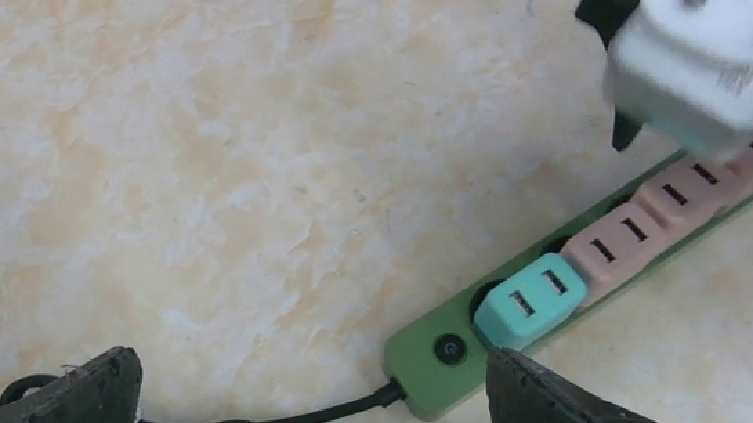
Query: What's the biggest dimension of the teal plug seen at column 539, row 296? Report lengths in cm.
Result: about 5.1 cm
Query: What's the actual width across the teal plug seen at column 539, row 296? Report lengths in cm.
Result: about 2.8 cm
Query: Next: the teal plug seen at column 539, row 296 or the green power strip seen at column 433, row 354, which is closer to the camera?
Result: the teal plug
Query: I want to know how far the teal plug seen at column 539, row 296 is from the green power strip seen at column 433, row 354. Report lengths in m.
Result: about 0.066 m
